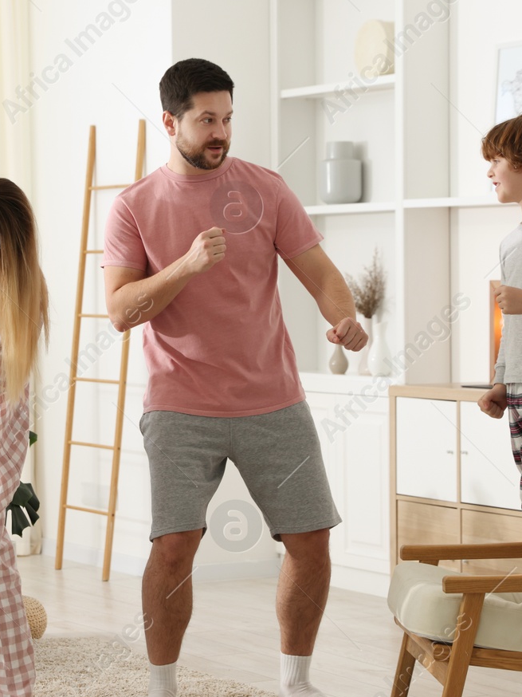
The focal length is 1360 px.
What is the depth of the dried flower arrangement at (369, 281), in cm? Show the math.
Opposite edges: (378, 250), (368, 318)
True span ≈ 27.9 cm
Span in the image = √((378 − 368)² + (318 − 250)²) = 69 px
Distance = focal length × true span ÷ span in the image = 1360 × 27.9 ÷ 69 = 549.9 cm
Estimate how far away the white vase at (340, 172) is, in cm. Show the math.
Opposite edges: (340, 141), (340, 203)
True span ≈ 25.6 cm
Span in the image = 203 − 141 = 62 px
Distance = focal length × true span ÷ span in the image = 1360 × 25.6 ÷ 62 = 561.5 cm
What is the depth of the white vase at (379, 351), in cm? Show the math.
Opposite edges: (373, 318), (381, 376)
True span ≈ 23.5 cm
Span in the image = √((381 − 373)² + (376 − 318)²) = 59 px
Distance = focal length × true span ÷ span in the image = 1360 × 23.5 ÷ 59 = 541.7 cm
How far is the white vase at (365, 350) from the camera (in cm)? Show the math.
Opposite edges: (367, 317), (364, 375)
True span ≈ 23.7 cm
Span in the image = √((367 − 364)² + (375 − 317)²) = 58 px
Distance = focal length × true span ÷ span in the image = 1360 × 23.7 ÷ 58 = 555.7 cm
